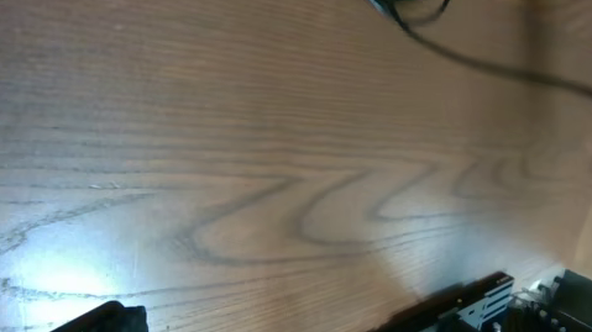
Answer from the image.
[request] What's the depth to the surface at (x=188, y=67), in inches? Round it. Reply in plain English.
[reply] From the viewpoint of this photo, the surface at (x=188, y=67) is 10in away.
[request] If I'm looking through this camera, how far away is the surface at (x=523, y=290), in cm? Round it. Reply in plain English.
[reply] From the lens, the surface at (x=523, y=290) is about 74cm away.
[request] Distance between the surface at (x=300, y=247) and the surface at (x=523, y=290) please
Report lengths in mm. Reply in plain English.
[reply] The distance separating the surface at (x=300, y=247) and the surface at (x=523, y=290) is roughly 607mm.
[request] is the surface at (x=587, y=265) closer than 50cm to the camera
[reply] No.
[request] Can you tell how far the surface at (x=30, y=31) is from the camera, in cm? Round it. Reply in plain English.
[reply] The surface at (x=30, y=31) appears at a camera distance of 21cm.
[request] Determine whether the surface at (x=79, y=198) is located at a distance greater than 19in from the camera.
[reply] No.
